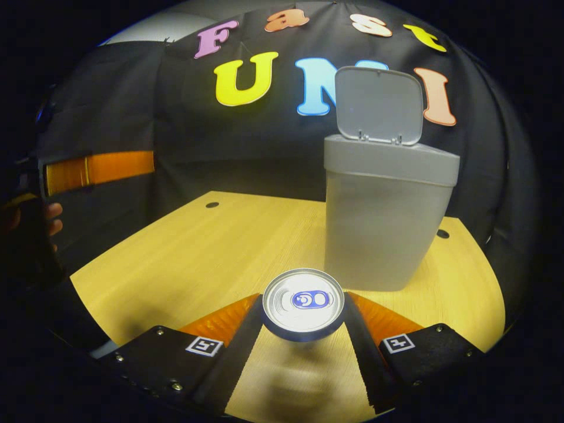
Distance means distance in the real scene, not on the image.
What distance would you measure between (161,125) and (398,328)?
3.607ft

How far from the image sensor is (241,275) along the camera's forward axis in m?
0.369

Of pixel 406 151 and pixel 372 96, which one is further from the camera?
pixel 372 96

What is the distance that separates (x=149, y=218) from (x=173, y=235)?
52.8 centimetres

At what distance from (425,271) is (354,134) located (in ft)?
1.286

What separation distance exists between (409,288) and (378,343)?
1.045 ft

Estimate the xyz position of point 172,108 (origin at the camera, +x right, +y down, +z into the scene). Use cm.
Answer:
(-55.7, -56.2, 65.3)

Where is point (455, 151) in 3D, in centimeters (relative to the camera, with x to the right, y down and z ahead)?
(64.4, -27.0, 43.3)

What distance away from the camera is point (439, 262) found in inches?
12.89

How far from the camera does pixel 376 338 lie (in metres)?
0.068

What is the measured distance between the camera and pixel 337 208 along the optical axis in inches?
9.99

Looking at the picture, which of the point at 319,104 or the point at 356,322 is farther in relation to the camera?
the point at 319,104

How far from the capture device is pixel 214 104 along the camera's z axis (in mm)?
610

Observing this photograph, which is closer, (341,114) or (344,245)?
(344,245)

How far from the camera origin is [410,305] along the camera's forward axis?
243 mm

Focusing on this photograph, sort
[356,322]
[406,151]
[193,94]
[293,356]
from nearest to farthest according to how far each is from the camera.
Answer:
[356,322] < [406,151] < [293,356] < [193,94]

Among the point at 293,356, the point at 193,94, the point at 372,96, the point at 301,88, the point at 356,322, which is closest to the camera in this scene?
the point at 356,322

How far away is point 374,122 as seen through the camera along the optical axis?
1.036 feet

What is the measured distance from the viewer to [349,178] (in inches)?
8.58

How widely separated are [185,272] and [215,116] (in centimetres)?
65.4

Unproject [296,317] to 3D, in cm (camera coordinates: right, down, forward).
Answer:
(0.8, 8.7, 11.4)

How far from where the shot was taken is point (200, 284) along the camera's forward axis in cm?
34.5

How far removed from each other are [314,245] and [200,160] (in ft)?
2.116
